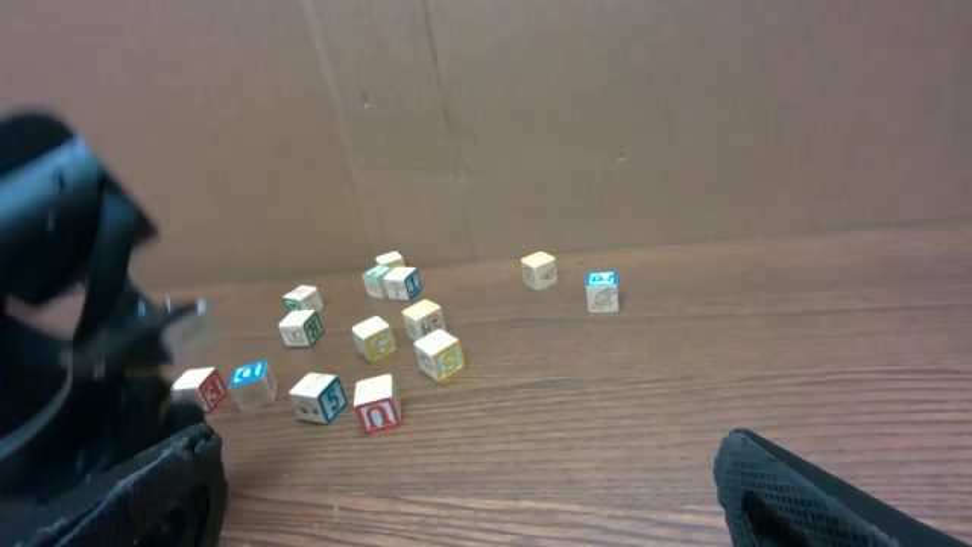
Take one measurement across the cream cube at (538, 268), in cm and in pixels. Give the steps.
Real span ≈ 4.1 cm
Edges: (536, 252), (542, 288)
Span in pixels = sqrt((542 - 536)^2 + (288 - 252)^2) = 36 px
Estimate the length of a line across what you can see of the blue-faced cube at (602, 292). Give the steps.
Real span ≈ 4.0 cm
Edges: (602, 271), (602, 312)
Span in pixels = 312 - 271 = 41 px
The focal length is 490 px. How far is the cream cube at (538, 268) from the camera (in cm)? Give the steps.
Distance from the camera = focal length * real span / span in pixels = 490 * 4.1 / 36 = 55.8 cm
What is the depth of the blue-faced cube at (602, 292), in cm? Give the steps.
Distance from the camera = focal length * real span / span in pixels = 490 * 4.0 / 41 = 47.8 cm
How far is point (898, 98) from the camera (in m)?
0.487
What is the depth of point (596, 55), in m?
0.524
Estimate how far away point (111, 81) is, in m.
0.660
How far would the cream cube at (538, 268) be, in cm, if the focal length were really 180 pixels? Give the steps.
Distance from the camera = focal length * real span / span in pixels = 180 * 4.1 / 36 = 20.5 cm
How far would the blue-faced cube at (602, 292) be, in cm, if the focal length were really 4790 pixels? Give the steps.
Distance from the camera = focal length * real span / span in pixels = 4790 * 4.0 / 41 = 467.3 cm
